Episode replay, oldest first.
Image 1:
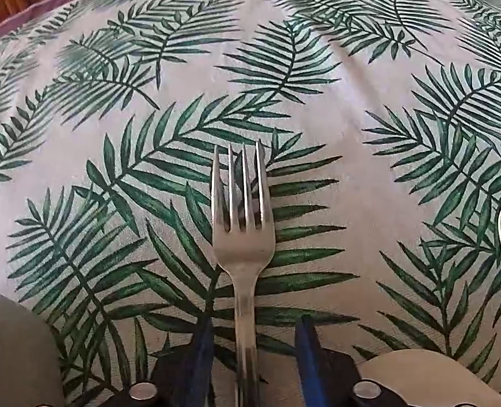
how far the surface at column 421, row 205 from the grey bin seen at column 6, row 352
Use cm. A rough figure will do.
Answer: approx. 18 cm
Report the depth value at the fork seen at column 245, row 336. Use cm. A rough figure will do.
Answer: approx. 12 cm
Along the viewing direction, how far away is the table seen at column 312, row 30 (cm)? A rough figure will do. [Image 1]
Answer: approx. 24 cm
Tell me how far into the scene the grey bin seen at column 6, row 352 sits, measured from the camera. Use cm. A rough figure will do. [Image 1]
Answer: approx. 9 cm
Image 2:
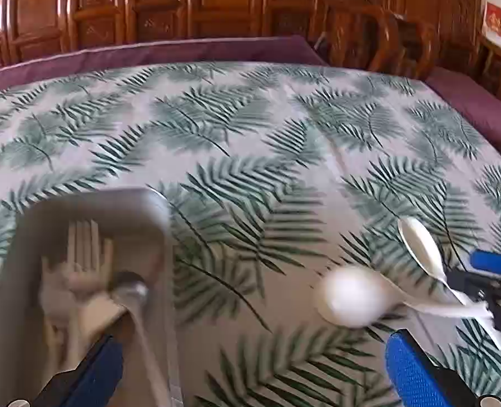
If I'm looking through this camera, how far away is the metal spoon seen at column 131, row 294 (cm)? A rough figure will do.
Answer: approx. 24 cm
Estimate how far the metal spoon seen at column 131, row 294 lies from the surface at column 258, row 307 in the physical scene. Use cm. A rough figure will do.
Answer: approx. 9 cm
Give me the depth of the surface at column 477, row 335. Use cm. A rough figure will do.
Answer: approx. 23 cm
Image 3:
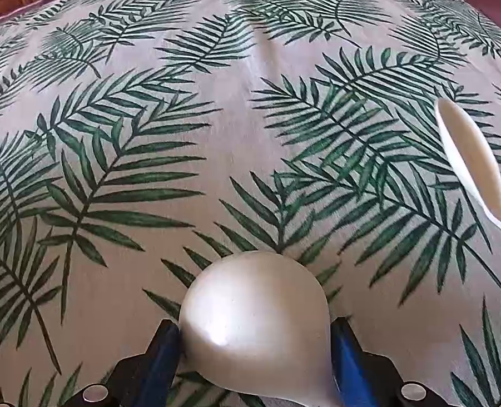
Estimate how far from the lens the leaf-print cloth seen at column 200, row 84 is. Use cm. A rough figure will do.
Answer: approx. 22 cm
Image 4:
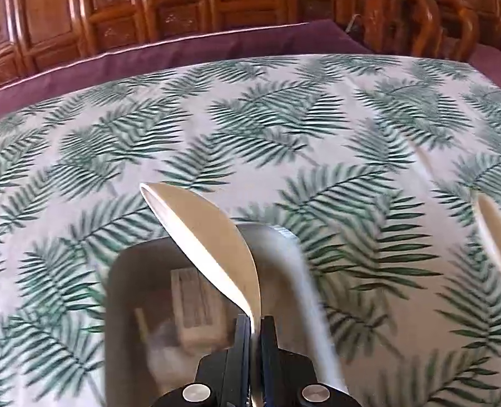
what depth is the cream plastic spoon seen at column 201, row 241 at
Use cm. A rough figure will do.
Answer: approx. 13 cm
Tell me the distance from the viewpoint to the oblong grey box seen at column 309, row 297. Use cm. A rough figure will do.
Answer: approx. 19 cm
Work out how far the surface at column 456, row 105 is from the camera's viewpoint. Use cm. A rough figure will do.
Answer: approx. 45 cm
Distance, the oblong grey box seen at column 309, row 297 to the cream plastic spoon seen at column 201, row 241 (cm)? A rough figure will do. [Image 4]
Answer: approx. 9 cm
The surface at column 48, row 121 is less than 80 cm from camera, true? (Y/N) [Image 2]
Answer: Y
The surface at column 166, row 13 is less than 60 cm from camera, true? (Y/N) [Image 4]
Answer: N
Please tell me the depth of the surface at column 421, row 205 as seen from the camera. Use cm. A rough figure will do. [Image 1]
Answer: approx. 15 cm
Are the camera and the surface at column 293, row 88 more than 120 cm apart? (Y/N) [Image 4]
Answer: N
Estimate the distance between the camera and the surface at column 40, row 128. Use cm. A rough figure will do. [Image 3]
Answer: approx. 20 cm
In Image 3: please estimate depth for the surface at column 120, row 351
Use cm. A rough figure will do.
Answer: approx. 12 cm
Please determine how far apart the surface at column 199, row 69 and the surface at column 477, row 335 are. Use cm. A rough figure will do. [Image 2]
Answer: approx. 57 cm
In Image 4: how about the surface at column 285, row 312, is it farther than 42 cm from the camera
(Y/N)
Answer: N
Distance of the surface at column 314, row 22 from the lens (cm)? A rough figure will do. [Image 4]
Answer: approx. 107 cm
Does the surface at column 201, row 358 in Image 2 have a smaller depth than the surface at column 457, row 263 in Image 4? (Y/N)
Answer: Y
